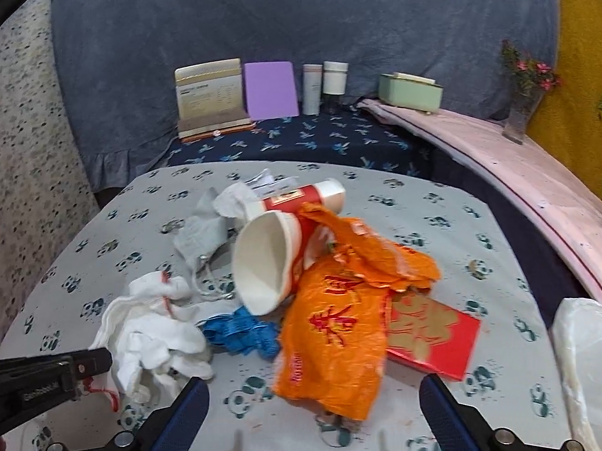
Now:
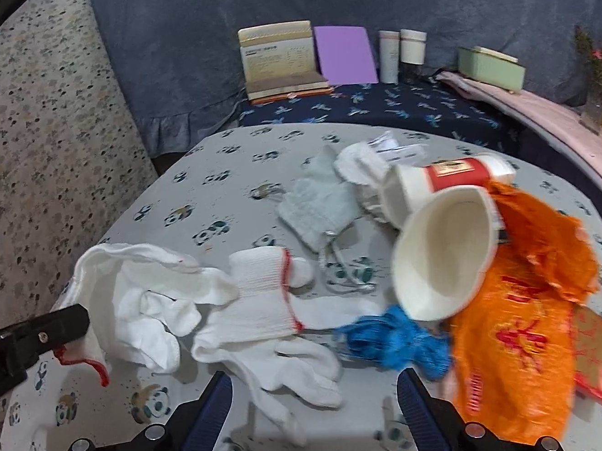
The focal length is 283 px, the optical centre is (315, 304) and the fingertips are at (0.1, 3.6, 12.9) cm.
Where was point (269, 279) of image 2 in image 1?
[154, 295]
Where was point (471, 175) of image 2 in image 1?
[300, 200]
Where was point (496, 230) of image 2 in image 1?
[295, 241]
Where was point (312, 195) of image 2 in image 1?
[196, 229]
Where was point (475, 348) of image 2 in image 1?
[296, 331]
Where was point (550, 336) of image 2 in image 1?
[360, 317]
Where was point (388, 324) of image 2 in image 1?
[227, 318]
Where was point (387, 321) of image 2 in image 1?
[230, 316]
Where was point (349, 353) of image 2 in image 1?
[207, 341]
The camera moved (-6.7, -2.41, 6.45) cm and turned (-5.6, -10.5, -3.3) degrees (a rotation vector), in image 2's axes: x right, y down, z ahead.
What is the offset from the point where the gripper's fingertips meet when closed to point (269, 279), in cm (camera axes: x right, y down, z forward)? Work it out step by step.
In image 1: (154, 295)
Lens distortion: too large to triangulate
Depth ≈ 17.3 cm
Right of the camera = (x − centre x) × depth / focal length = (269 − 315) × 17.3 / 283 = -2.8 cm
Down from the camera = (y − centre y) × depth / focal length = (279 − 304) × 17.3 / 283 = -1.5 cm
Offset = (right, down, depth) − fingertips = (-2.8, -1.5, 17.3) − (0.1, 3.6, 12.9) = (-2.9, -5.1, 4.4) cm
Between the fingers? no
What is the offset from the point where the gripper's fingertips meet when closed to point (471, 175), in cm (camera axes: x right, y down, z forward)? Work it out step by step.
In image 1: (300, 200)
Lens distortion: too large to triangulate
Depth ≈ 14.9 cm
Right of the camera ≈ 10.1 cm
Down from the camera ≈ -8.4 cm
Offset = (right, down, depth) − fingertips = (10.1, -8.4, 14.9) − (0.1, 3.6, 12.9) = (10.0, -12.0, 2.0) cm
Between the fingers? no
